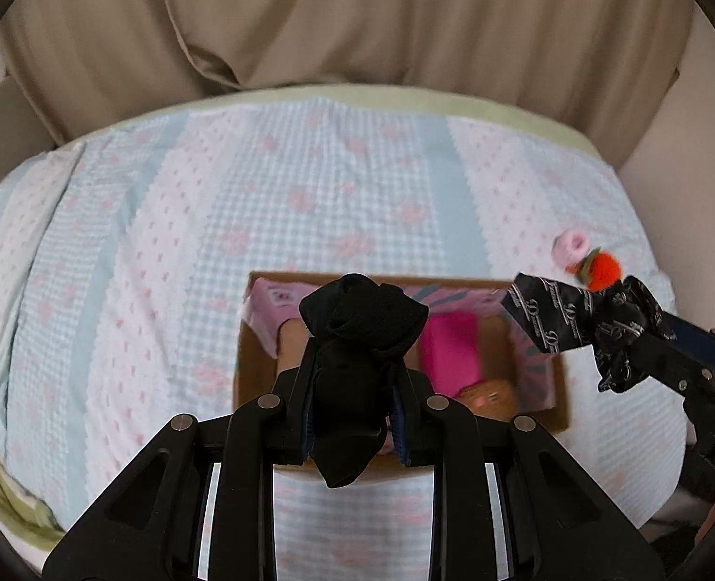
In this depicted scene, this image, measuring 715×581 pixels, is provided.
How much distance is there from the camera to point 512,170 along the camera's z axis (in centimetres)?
53.0

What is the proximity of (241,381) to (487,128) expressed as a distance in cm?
73.3

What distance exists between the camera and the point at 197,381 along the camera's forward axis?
324mm

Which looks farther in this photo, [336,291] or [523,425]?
[336,291]

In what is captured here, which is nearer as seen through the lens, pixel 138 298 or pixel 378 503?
pixel 378 503

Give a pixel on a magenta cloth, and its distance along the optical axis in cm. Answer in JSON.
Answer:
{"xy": [450, 349], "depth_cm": 31.5}

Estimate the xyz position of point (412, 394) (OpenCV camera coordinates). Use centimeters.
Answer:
(1.7, 3.3, 8.7)

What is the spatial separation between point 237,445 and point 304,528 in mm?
320

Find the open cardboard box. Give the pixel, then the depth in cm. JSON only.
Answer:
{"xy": [255, 358], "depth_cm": 27.6}

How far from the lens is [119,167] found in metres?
0.480

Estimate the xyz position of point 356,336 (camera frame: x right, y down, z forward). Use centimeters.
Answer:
(0.0, 1.7, 10.4)

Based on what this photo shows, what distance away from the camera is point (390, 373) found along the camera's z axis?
0.100 meters

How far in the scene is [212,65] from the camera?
0.425 meters

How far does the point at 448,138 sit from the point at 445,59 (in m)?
0.213

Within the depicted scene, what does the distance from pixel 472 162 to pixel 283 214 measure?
1.277 ft

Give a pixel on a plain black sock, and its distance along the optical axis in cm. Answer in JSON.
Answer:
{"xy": [358, 354], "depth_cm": 10.3}

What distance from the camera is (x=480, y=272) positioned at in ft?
1.390

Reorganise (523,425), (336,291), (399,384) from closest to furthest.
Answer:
(523,425), (399,384), (336,291)

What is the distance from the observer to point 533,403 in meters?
0.275

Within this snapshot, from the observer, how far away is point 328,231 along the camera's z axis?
43.2 centimetres
